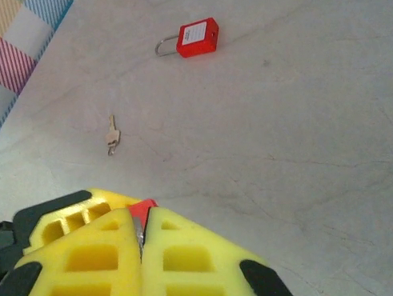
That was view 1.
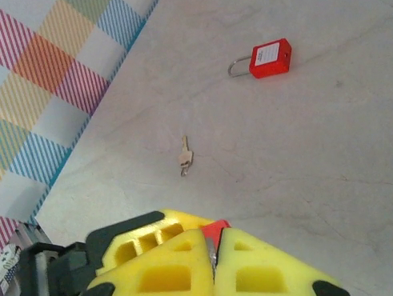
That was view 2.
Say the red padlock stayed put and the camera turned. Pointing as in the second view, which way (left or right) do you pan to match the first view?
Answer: right
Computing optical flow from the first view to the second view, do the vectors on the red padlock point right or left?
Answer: right
